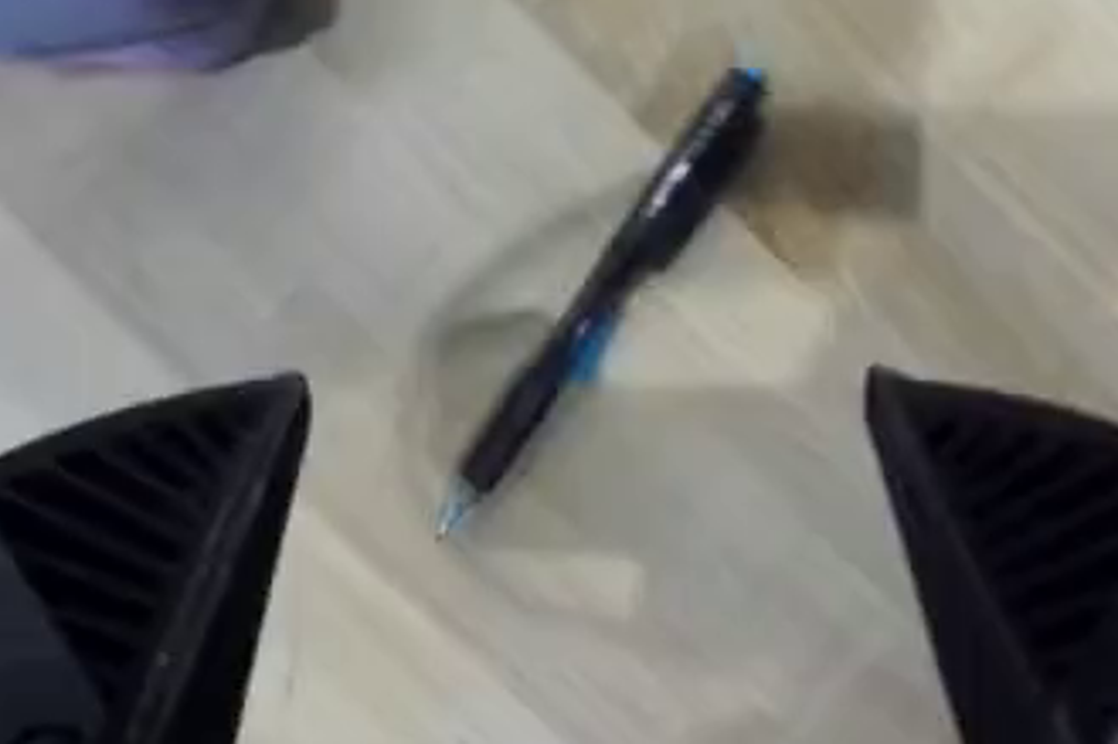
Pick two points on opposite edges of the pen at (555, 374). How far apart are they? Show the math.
Real size ≈ 14.7 cm
Endpoints: (444, 535), (762, 78)
Apparent size = √((762 - 444)² + (535 - 78)²) = 557 px
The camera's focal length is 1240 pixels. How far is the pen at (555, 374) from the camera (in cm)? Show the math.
Distance from the camera = focal length · real size / apparent size = 1240 · 14.7 / 557 = 32.7 cm
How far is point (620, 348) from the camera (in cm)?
32.5
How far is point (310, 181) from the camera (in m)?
0.329
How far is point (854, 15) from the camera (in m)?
0.306
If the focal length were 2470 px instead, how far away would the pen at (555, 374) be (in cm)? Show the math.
Distance from the camera = focal length · real size / apparent size = 2470 · 14.7 / 557 = 65.2 cm
